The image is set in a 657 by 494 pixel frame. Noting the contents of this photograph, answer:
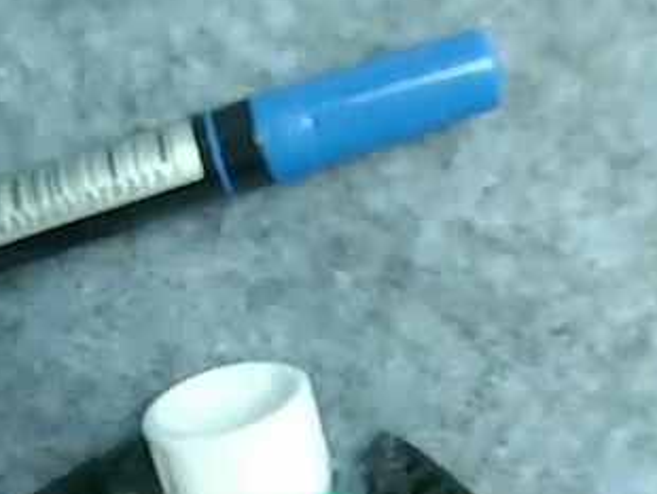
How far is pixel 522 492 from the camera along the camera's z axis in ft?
0.418

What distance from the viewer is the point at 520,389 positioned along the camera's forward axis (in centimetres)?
12.3

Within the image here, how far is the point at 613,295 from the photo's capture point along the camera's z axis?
4.76 inches

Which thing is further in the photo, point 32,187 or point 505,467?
point 505,467

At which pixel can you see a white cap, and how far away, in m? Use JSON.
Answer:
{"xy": [234, 435], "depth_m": 0.100}

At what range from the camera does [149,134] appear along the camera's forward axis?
4.10 inches

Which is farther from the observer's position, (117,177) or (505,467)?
(505,467)

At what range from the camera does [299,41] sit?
10.9cm

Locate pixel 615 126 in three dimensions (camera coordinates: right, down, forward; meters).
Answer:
(0.033, -0.014, 0.115)

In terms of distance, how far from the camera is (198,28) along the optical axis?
0.107 m

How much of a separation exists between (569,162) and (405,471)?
42mm

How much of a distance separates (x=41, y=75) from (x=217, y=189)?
0.081ft

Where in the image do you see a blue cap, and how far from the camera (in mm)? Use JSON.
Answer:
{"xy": [378, 107], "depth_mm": 103}

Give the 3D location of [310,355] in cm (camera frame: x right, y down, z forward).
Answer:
(-0.2, 1.4, 12.0)

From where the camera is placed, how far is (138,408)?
0.120 m

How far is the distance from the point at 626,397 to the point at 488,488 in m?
0.021

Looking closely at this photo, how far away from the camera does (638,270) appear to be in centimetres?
12.0

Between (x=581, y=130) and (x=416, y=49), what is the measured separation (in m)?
0.023
